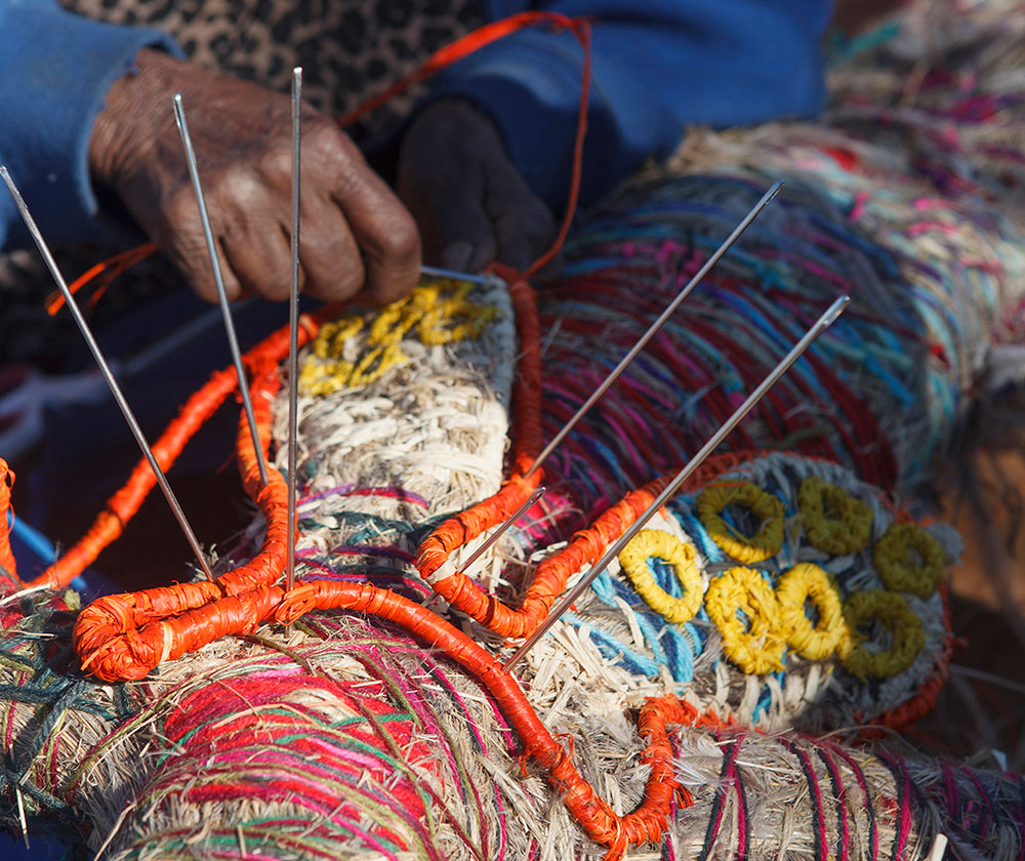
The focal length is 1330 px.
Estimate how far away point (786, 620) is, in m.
0.400
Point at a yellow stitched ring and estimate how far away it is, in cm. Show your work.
Pixel: (760, 620)
Endpoints: (728, 570), (767, 671)
Size in the image = sqrt((767 - 728)^2 + (671 - 570)^2) = 108 px
Actual size: about 3.3 cm
Depth = focal length * actual size / size in the image = 1330 * 3.3 / 108 = 40.6 cm
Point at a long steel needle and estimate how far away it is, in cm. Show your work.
Pixel: (293, 329)
Endpoints: (289, 587), (297, 67)
Size in the image = sqrt((297 - 289)^2 + (587 - 67)^2) = 520 px
Actual size: about 13.4 cm
Depth = focal length * actual size / size in the image = 1330 * 13.4 / 520 = 34.3 cm
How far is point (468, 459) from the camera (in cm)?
39.7
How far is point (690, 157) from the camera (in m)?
0.580
